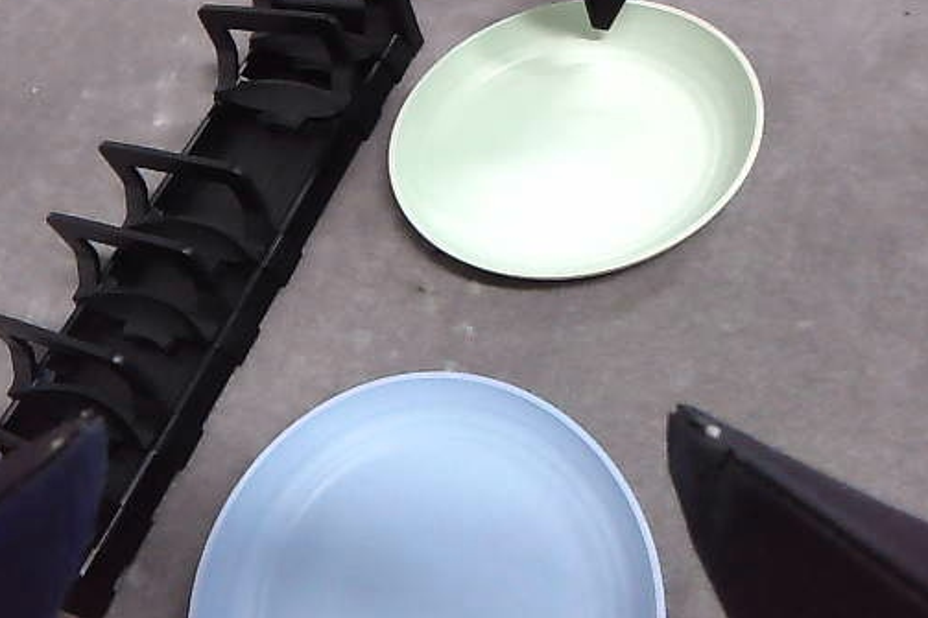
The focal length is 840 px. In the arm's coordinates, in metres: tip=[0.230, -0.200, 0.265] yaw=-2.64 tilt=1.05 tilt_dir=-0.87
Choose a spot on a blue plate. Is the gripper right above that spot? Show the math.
Blue plate: pixel (432, 543)
Where the gripper would land: below the image
Offset right in the image ≈ -0.064 m
Offset up in the image ≈ 0.070 m
Image right, in the arm's axes = (cos(yaw), sin(yaw)) = (cos(-2.64), sin(-2.64)) = (-0.877, -0.481)
Image up, in the arm's axes = (-sin(yaw), cos(yaw)) = (0.481, -0.877)
Move = offset right · image right + offset up · image up = -0.064 · (-0.877, -0.481) + 0.070 · (0.481, -0.877) = (0.090, -0.031) m
Goal = tip + move = (0.230, -0.200) + (0.090, -0.031) = (0.320, -0.231) m
Distance to move = √(0.090² + (-0.031)²) = 0.095 m
Lined up (within 0.02 m)? 0.095 ≥ 0.02, so no
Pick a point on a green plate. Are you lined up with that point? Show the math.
Green plate: pixel (578, 141)
Where the gripper would land: below the image
Offset right in the image ≈ 0.032 m
Offset up in the image ≈ 0.288 m
Image right, in the arm's axes = (cos(yaw), sin(yaw)) = (cos(-2.64), sin(-2.64)) = (-0.877, -0.481)
Image up, in the arm's axes = (-sin(yaw), cos(yaw)) = (0.481, -0.877)
Move = offset right · image right + offset up · image up = 0.032 · (-0.877, -0.481) + 0.288 · (0.481, -0.877) = (0.110, -0.268) m
Goal = tip + move = (0.230, -0.200) + (0.110, -0.268) = (0.340, -0.468) m
Distance to move = √(0.110² + (-0.268)²) = 0.290 m
Lined up (within 0.02 m)? 0.290 ≥ 0.02, so no
